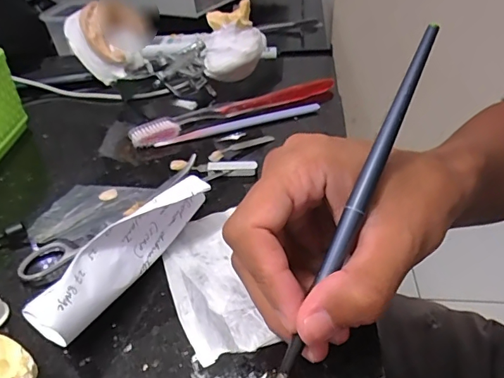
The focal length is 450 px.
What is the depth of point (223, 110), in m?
0.369
